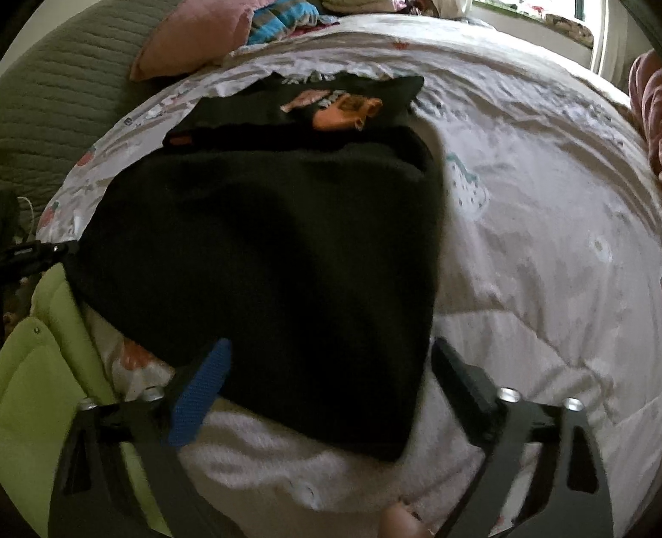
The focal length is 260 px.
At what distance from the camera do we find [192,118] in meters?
0.34

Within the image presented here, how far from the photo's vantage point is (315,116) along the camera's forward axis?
247 millimetres

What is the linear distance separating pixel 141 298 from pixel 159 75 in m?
0.91

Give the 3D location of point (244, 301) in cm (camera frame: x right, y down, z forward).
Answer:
(-5.1, 1.9, 14.9)

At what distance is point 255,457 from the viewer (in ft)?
0.34

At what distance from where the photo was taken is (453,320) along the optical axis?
12.8 cm

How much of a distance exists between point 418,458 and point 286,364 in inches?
3.22

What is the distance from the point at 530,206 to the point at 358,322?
0.17 metres

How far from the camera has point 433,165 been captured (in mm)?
190

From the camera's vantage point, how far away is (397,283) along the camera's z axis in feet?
0.46

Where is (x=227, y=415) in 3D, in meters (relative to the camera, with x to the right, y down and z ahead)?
(-0.056, 0.079, 0.119)

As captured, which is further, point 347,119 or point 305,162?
point 347,119

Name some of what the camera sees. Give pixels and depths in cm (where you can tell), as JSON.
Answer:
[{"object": "pink pillow", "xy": [201, 31]}, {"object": "patterned quilt", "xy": [525, 201], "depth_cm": 16.6}, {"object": "garment", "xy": [264, 244], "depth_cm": 16.7}, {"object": "grey-green headboard", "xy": [47, 95]}]

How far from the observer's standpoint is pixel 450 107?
272 millimetres

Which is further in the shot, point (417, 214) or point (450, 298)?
point (417, 214)

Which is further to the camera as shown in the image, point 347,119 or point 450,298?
point 347,119

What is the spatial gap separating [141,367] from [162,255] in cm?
9.1

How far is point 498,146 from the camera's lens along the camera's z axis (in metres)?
0.22
